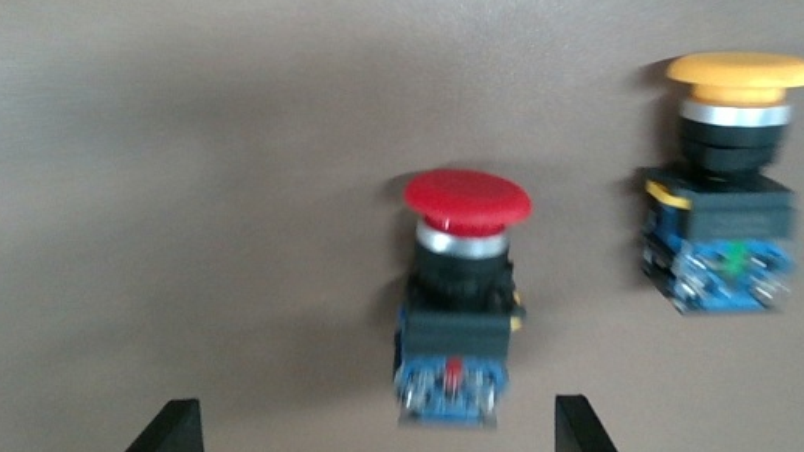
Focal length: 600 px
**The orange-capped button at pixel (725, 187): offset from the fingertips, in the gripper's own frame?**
right: 103 mm, up: 58 mm and forward: 21 mm

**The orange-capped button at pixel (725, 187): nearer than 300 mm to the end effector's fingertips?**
yes

